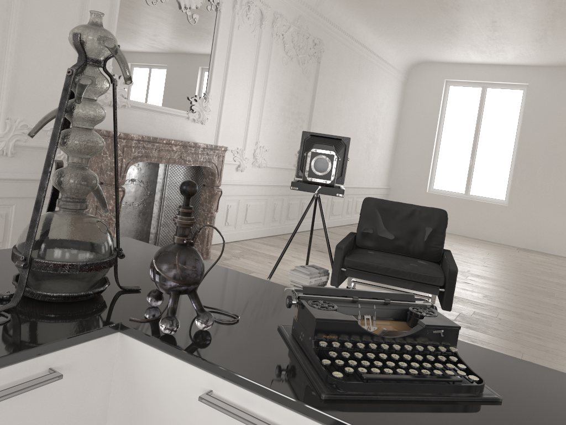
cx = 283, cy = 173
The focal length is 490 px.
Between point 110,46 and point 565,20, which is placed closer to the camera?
point 110,46

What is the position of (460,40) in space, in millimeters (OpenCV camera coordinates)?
(3334, -2494, 9195)

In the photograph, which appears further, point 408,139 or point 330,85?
point 408,139

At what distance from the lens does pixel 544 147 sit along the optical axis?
33.4ft

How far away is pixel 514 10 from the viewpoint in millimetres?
7195

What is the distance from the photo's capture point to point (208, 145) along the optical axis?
5.01m

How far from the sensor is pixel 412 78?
38.1 ft

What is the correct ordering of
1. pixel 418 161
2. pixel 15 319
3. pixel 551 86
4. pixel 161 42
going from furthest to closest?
pixel 418 161
pixel 551 86
pixel 161 42
pixel 15 319

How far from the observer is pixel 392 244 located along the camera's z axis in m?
4.57

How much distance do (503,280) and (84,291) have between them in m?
6.57

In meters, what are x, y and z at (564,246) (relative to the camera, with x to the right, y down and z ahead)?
(5.71, 1.48, 9.93)

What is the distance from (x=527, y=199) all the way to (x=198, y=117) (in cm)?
785

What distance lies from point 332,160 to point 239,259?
1733 millimetres

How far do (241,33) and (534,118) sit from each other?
7.24 metres

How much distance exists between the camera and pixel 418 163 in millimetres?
11473

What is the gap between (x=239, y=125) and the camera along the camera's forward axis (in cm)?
622

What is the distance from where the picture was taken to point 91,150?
110cm

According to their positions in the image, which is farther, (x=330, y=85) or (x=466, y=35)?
(x=466, y=35)

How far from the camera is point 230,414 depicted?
2.72ft

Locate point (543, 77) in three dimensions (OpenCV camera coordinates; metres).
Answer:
(5.44, -2.01, 10.23)

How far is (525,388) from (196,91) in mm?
4875

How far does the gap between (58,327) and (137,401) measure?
218 mm

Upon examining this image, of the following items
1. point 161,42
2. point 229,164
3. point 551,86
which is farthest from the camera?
point 551,86
